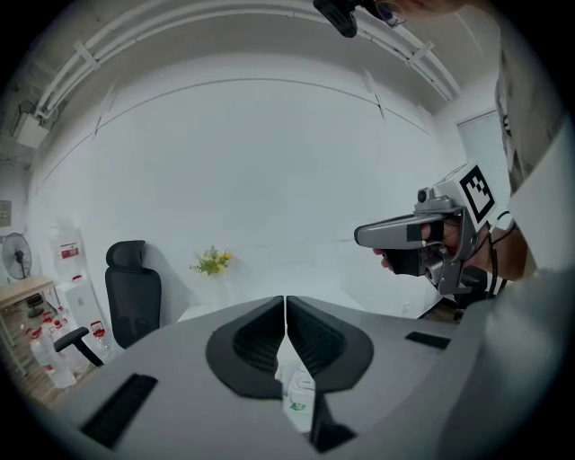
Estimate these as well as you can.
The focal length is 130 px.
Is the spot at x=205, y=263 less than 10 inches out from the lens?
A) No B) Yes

A

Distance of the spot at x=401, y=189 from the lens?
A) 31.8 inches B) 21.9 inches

A

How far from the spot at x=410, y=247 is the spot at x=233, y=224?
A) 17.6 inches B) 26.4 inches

B

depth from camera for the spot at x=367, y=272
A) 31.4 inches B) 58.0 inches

A

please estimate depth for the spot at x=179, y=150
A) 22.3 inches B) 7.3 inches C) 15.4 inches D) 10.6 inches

A

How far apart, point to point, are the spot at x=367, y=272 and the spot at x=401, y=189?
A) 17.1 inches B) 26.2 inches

B

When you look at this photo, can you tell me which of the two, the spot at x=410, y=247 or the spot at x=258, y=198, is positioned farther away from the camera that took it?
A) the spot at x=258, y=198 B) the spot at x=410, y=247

A

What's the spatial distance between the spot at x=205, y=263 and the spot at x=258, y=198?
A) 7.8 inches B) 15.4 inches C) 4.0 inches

B

